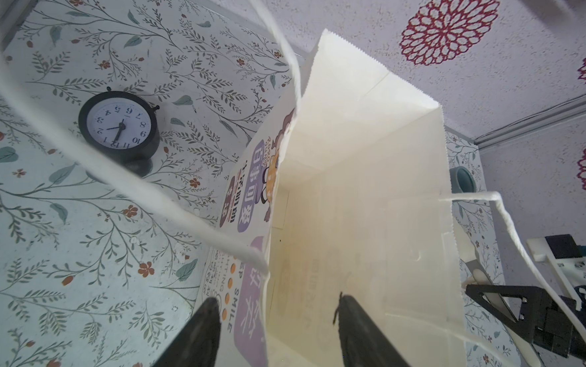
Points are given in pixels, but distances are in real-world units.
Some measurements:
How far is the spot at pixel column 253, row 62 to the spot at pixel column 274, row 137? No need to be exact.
~38 cm
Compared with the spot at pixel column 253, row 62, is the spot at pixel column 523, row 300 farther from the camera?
no
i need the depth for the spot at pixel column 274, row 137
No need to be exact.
~14 cm
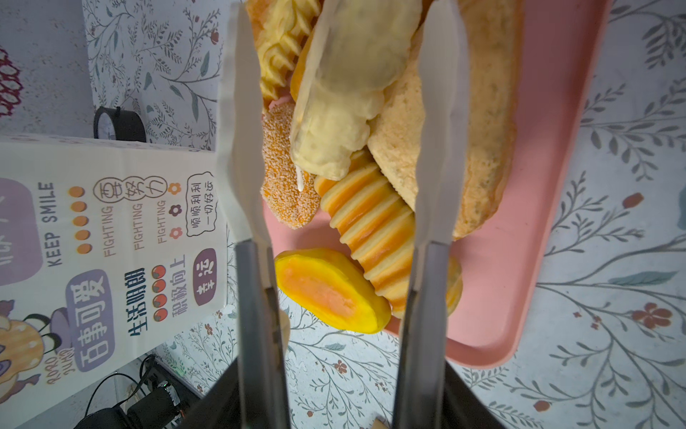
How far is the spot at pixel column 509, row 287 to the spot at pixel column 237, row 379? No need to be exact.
~19 cm
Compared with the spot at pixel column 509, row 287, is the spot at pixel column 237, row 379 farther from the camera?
no
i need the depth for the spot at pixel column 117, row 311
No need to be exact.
~22 cm
